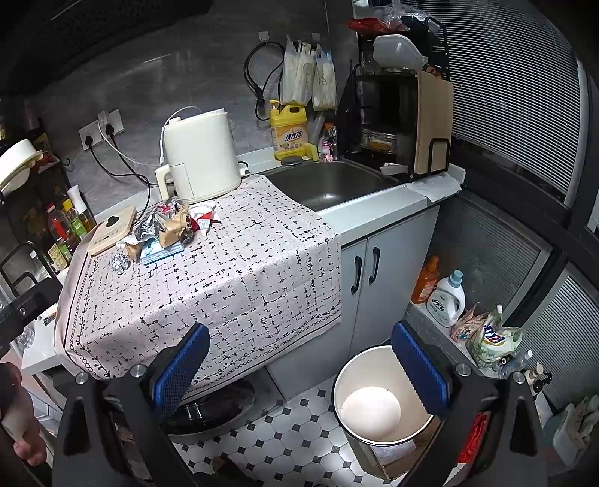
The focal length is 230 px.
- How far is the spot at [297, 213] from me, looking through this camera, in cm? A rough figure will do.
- About 52 cm from the camera.
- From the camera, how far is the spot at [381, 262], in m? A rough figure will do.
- Roughly 0.62 m from the viewpoint.
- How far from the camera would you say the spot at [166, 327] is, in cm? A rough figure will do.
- The spot at [166, 327] sits about 36 cm away.
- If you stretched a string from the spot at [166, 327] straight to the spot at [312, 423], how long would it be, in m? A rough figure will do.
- They're about 0.93 m apart.
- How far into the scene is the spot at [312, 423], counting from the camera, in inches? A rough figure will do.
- It's roughly 36 in from the lens.
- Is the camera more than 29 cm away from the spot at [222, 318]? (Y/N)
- Y
